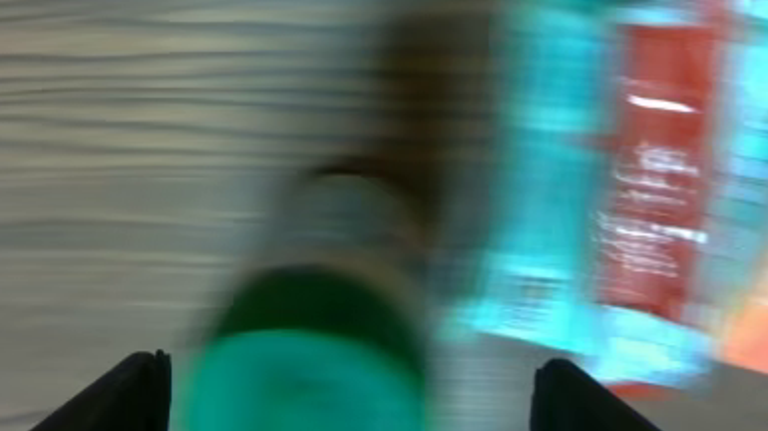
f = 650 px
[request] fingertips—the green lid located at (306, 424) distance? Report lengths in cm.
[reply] 5.5 cm.
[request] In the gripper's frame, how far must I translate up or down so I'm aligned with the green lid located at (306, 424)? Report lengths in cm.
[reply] Down by 4.3 cm.
